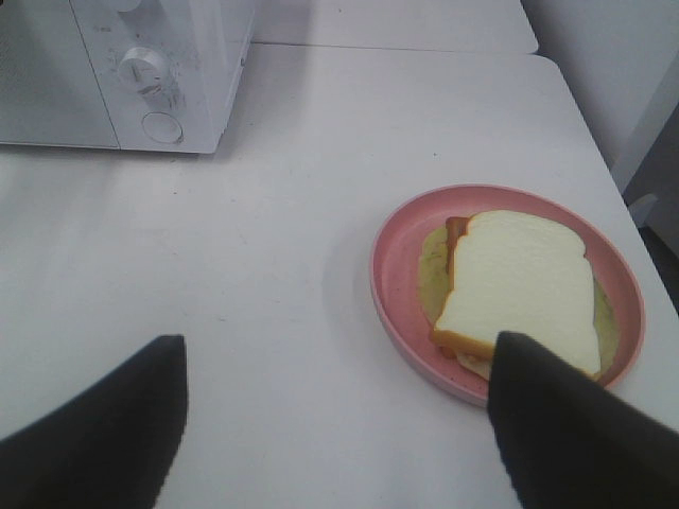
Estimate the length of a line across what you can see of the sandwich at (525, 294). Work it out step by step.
Actual size: about 10.6 cm
Endpoints: (448, 296), (594, 293)
Size in the image = sqrt((594 - 448)^2 + (296 - 293)^2) = 146 px
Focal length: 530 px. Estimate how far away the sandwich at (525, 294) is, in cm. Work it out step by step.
Distance = focal length * actual size / size in the image = 530 * 10.6 / 146 = 38.5 cm
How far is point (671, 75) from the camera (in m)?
0.506
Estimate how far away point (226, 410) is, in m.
0.366
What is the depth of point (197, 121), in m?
0.492
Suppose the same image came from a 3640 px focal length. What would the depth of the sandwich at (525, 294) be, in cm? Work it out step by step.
Distance = focal length * actual size / size in the image = 3640 * 10.6 / 146 = 264.3 cm
